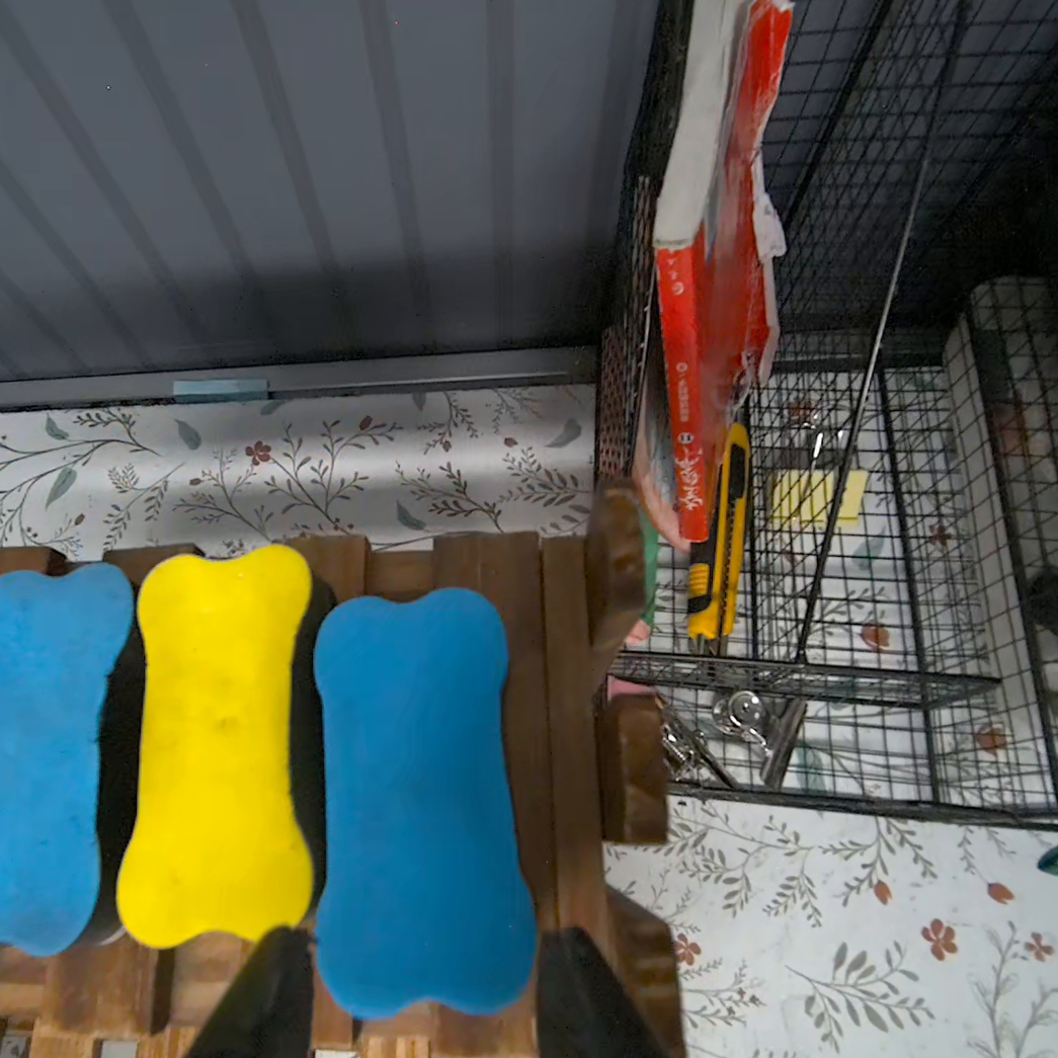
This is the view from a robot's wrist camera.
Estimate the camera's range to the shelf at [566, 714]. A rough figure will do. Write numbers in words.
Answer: six inches
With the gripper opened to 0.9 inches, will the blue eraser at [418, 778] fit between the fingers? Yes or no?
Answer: no
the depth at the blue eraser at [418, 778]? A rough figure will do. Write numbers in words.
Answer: five inches
